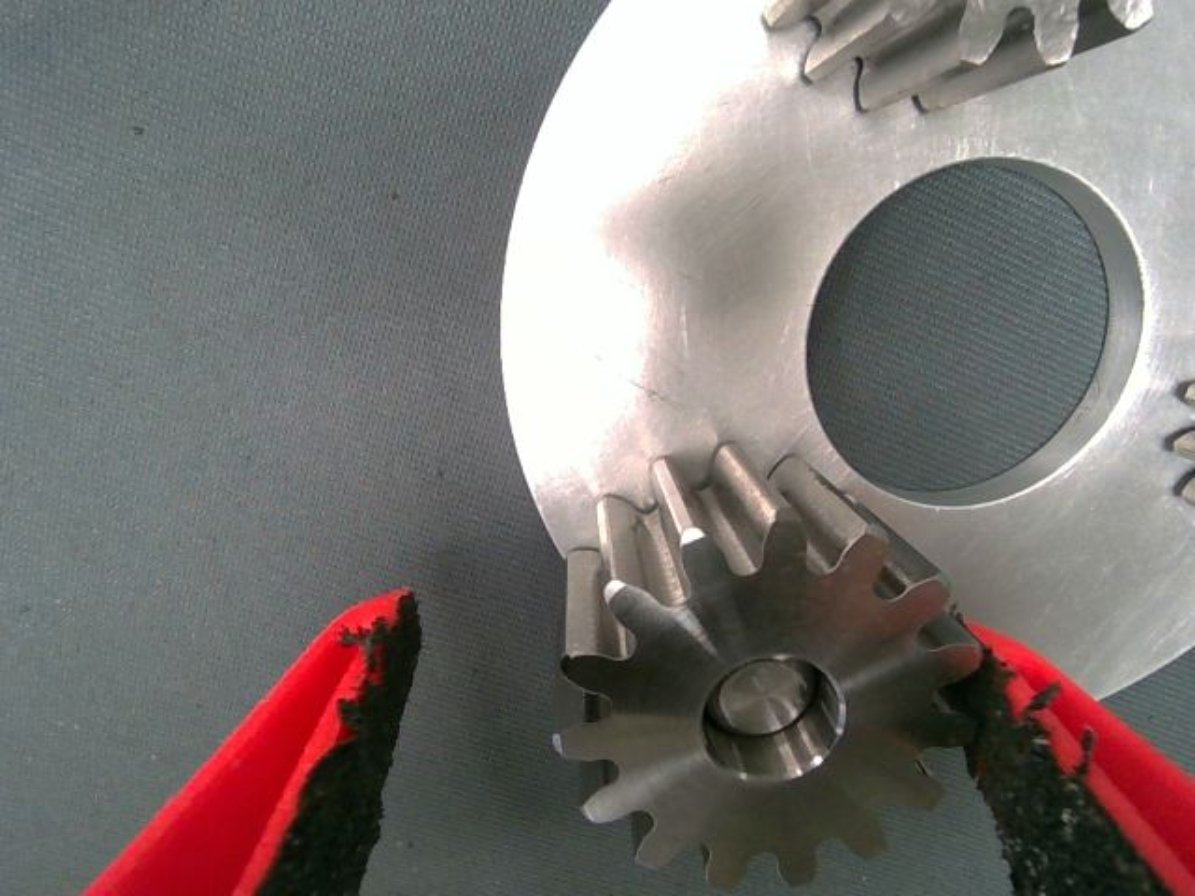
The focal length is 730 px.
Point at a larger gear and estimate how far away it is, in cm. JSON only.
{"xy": [770, 644], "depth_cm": 8.2}
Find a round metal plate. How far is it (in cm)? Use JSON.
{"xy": [699, 182], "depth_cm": 9.8}
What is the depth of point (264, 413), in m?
0.112
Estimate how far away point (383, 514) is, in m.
0.117
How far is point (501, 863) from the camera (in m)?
0.138
